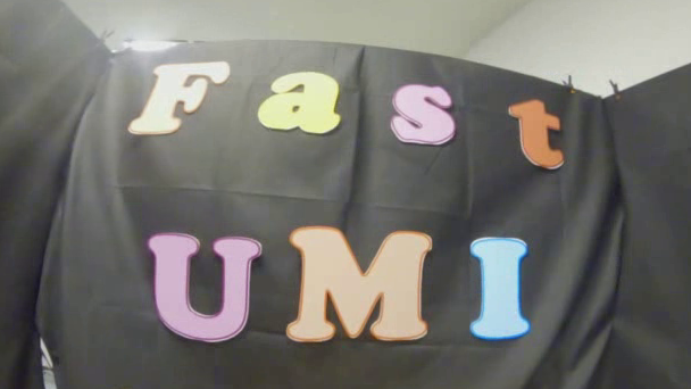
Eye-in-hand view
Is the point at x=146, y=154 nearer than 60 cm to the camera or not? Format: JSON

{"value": false}

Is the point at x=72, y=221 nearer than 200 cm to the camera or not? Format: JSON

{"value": true}

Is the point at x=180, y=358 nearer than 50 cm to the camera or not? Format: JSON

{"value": false}

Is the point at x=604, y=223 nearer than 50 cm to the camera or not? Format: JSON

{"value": false}

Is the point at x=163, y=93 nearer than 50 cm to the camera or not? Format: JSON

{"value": false}

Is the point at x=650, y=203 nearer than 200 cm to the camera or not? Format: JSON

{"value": true}

